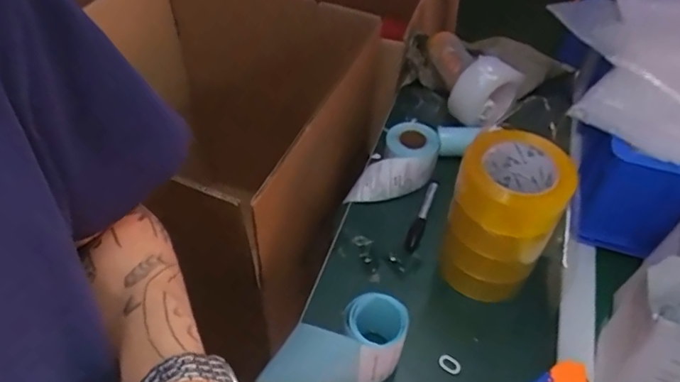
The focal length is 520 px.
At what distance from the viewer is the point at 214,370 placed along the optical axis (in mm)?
268

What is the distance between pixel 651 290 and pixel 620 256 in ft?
0.664

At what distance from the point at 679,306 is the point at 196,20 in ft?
2.933

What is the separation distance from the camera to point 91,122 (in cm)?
29.5

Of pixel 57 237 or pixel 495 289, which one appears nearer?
pixel 57 237

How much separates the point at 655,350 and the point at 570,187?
0.169 meters

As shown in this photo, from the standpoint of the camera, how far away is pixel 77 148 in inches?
11.54

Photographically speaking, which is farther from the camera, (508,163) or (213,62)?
(213,62)

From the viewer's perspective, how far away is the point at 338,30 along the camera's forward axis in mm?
812

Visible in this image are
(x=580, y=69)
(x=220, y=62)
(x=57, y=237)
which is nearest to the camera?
(x=57, y=237)

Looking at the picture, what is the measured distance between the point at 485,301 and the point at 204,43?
2.330 ft

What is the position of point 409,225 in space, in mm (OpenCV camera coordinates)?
(95, 47, 721)

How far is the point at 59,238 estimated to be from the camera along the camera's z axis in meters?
0.261

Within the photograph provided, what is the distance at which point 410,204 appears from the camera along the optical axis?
743mm

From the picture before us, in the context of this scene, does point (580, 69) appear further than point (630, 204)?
Yes

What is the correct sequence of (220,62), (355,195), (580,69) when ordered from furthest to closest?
(220,62) > (580,69) > (355,195)

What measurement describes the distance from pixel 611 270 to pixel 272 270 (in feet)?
1.547

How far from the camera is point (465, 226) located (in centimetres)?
58.6

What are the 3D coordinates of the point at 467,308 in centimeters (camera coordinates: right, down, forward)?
(15.8, 14.5, 64.7)

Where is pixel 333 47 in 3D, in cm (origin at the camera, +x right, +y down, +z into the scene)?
(-1.0, -22.9, 83.2)

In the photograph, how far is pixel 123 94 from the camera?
30.9 centimetres

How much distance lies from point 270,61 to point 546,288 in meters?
0.614

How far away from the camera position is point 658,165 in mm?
585
